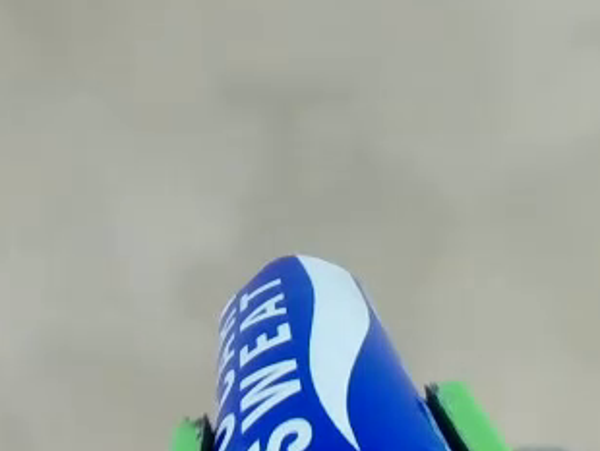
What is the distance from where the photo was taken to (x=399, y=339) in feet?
1.462

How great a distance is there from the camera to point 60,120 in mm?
409

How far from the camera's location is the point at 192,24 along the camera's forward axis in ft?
1.349

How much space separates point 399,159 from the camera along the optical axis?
434 millimetres

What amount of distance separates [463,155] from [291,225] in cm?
11.9

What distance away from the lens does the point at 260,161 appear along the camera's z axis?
0.425m

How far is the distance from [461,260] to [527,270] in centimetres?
4.8

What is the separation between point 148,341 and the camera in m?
0.429

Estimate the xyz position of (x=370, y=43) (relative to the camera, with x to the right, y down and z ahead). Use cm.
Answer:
(4.4, -11.3, 42.4)

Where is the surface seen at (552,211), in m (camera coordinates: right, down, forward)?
(0.169, -0.008, 0.449)

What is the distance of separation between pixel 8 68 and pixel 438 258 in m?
0.297

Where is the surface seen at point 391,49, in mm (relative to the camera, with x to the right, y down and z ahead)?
(58, -110, 426)

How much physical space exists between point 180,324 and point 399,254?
0.473ft

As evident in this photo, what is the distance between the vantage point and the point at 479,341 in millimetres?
452

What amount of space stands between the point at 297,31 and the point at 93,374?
0.821ft

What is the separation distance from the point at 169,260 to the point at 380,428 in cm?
32.5

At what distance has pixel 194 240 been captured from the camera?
42.6 cm

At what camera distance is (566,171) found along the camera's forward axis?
44.7 centimetres
